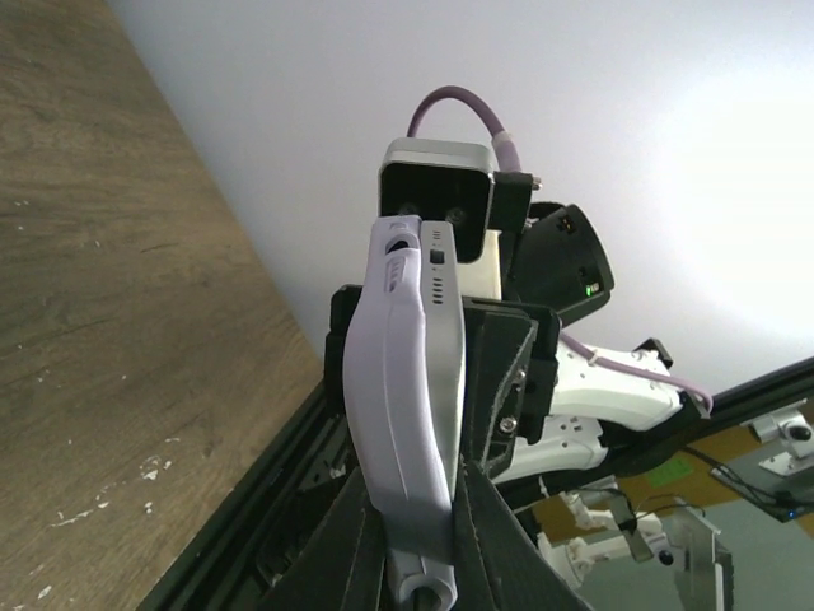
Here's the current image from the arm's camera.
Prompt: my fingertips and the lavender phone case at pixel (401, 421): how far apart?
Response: About 1.0in straight-line.

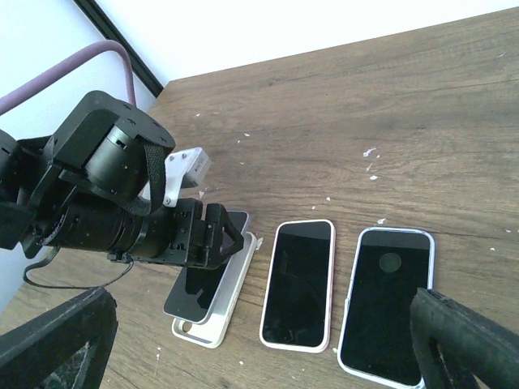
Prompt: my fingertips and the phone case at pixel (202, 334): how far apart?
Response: About 12.8in straight-line.

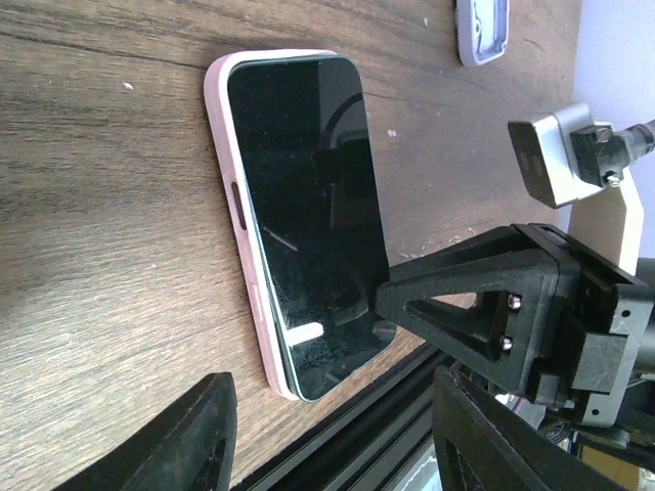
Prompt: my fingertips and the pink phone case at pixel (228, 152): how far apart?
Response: About 3.6in straight-line.

